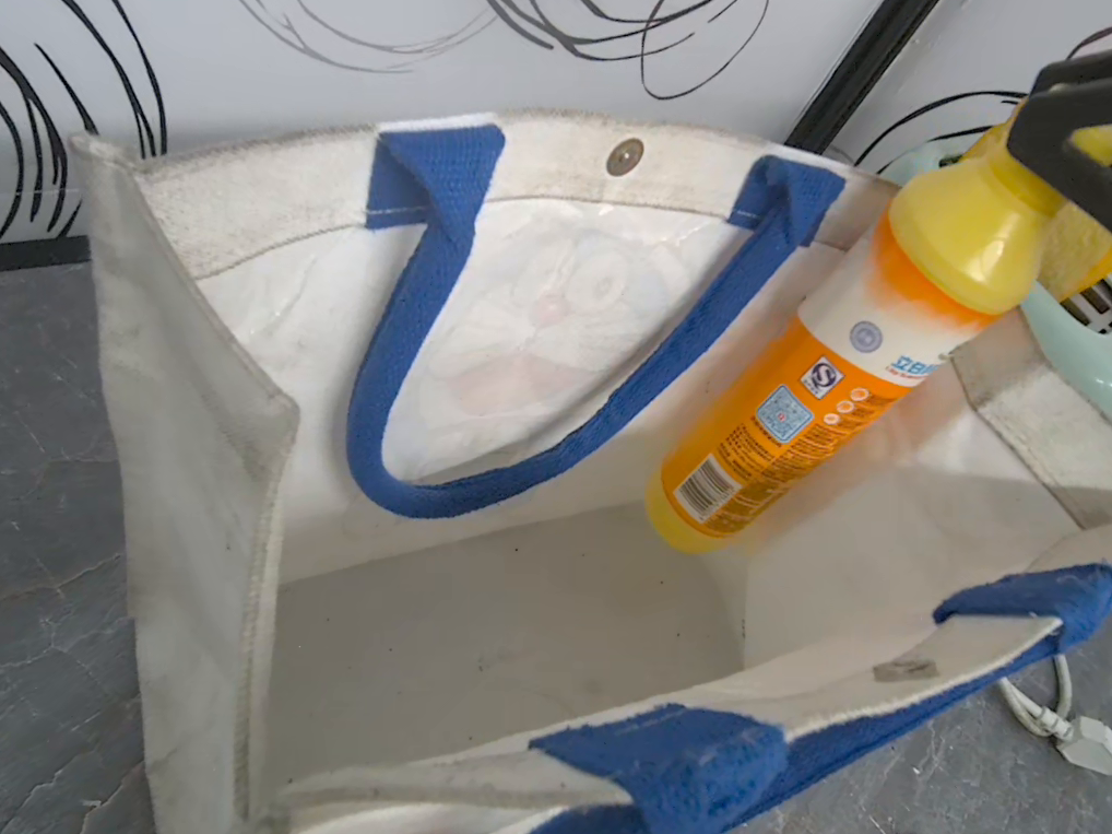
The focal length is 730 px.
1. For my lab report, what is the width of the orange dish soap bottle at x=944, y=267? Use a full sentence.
The orange dish soap bottle at x=944, y=267 has a width of 4.9 cm.
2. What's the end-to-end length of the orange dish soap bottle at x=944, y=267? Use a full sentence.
At full length, the orange dish soap bottle at x=944, y=267 measures close to 20.9 cm.
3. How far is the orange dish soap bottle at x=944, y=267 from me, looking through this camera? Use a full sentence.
From the viewpoint of this photo, the orange dish soap bottle at x=944, y=267 is 23.6 cm away.
